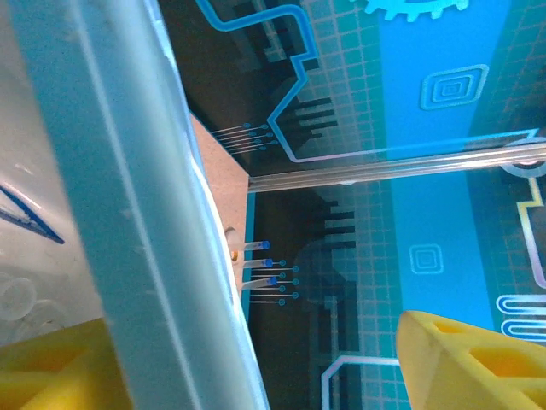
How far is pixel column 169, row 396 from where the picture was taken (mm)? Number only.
48

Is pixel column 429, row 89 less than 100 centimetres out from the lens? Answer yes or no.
yes

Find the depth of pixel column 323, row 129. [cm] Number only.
80.6

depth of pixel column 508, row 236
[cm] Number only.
79.0

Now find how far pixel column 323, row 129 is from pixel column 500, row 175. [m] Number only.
0.474

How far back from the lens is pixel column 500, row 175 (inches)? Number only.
33.2

